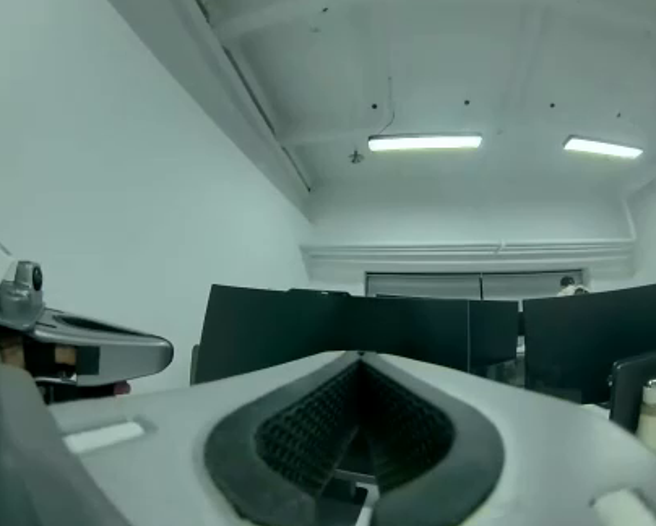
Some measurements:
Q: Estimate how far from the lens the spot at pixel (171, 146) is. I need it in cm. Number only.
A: 146.1
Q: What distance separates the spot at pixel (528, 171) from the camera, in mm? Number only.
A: 2924
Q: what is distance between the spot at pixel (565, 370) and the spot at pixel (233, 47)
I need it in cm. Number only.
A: 344.9
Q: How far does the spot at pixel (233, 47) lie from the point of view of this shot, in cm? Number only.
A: 194.2
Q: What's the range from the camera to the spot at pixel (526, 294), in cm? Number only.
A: 306.8
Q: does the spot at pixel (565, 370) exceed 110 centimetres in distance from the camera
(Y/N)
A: N
